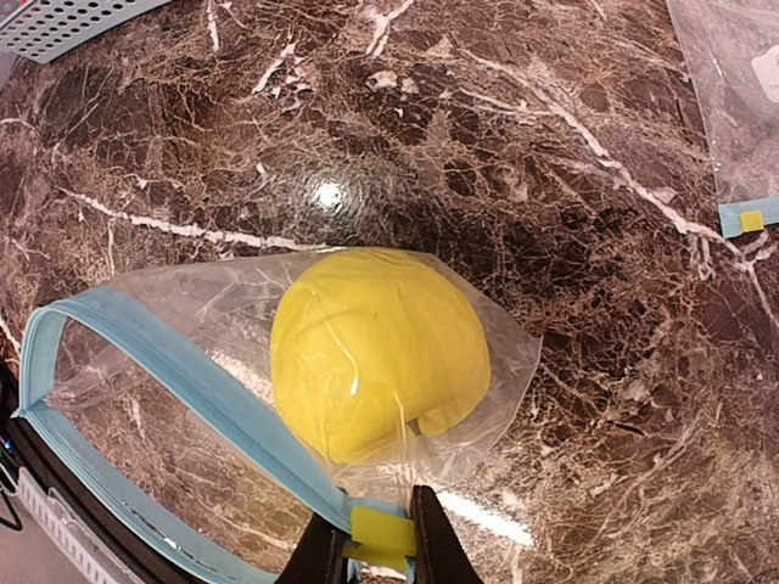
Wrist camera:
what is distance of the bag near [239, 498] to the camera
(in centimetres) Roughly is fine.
~21 cm
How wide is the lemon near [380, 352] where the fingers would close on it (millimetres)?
~68 mm
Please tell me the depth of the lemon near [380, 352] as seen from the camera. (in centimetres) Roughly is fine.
~11 cm
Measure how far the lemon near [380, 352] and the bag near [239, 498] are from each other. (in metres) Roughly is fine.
~0.17 m
